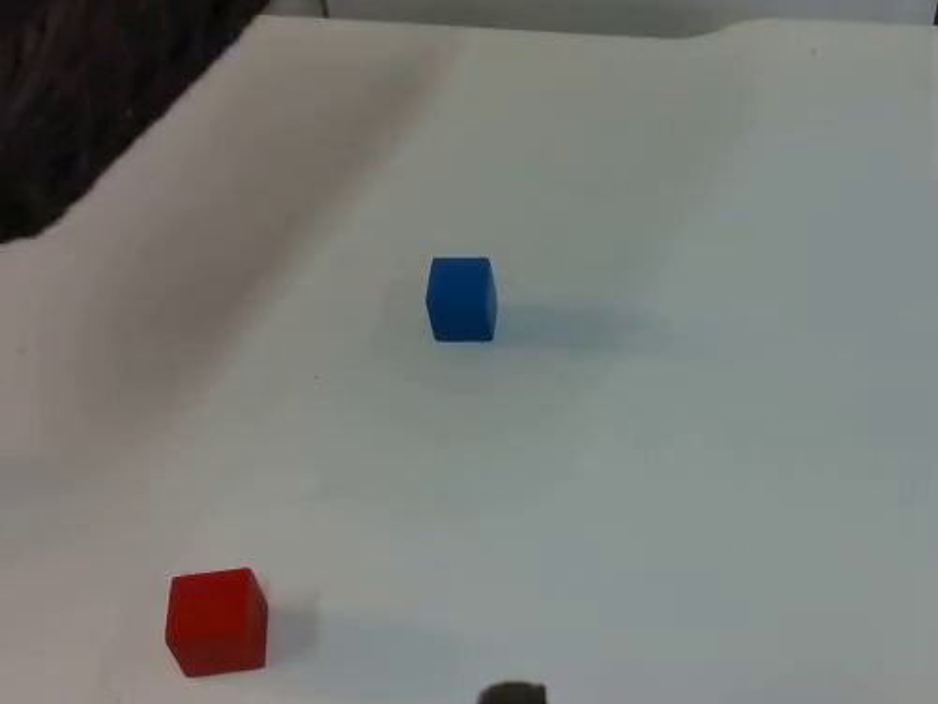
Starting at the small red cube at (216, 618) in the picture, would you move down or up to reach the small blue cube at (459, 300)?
Up.
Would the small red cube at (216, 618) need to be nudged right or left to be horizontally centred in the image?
Right.
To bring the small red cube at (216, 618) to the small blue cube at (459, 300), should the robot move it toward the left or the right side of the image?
Right.
